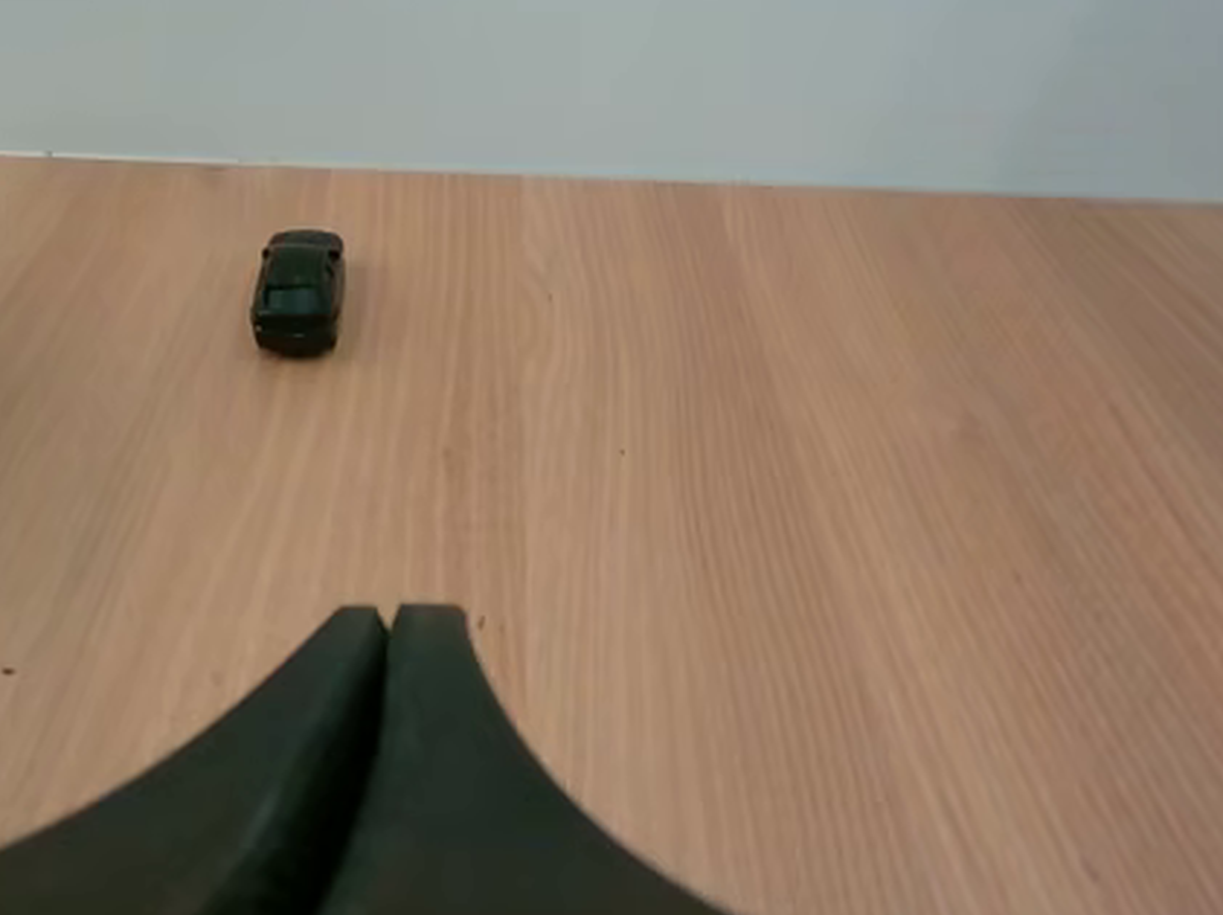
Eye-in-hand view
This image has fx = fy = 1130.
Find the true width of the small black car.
27 mm.
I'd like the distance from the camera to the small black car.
379 mm.
